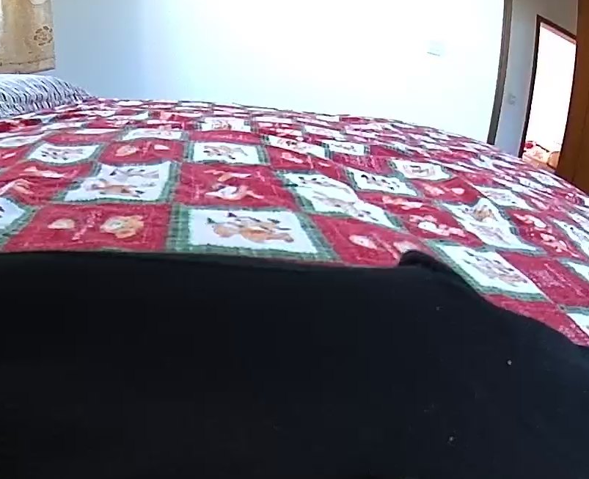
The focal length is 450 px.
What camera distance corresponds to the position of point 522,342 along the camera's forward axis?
16.3 centimetres

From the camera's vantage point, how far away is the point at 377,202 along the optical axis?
1.481ft

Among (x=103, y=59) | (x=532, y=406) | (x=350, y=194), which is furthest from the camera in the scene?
(x=103, y=59)

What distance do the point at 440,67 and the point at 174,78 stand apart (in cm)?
145.6

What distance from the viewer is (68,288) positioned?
0.123 metres

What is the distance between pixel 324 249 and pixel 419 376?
14.2cm

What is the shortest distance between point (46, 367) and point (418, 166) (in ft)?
2.125

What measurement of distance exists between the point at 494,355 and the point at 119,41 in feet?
7.879

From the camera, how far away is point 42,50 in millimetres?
1489

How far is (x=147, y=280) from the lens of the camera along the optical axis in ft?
0.434

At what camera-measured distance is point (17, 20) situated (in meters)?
1.366

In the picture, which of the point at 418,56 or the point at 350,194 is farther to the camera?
the point at 418,56

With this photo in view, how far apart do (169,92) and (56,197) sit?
2094mm

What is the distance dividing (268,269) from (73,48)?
2.420 meters

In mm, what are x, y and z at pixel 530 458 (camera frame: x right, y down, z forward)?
(82, 64, 121)

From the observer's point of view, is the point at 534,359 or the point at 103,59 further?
the point at 103,59

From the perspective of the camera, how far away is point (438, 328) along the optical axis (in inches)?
5.91

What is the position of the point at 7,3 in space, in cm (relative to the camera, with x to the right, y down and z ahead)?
(-99.0, -100.5, 131.3)

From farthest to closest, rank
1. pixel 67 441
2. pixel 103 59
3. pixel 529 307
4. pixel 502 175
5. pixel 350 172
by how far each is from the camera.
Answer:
1. pixel 103 59
2. pixel 502 175
3. pixel 350 172
4. pixel 529 307
5. pixel 67 441

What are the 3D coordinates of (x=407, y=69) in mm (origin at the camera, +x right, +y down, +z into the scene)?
(663, -974, 2362)

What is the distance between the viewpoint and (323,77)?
7.628 ft

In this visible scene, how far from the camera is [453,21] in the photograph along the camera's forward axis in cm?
228.2

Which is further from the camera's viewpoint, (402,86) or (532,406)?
(402,86)
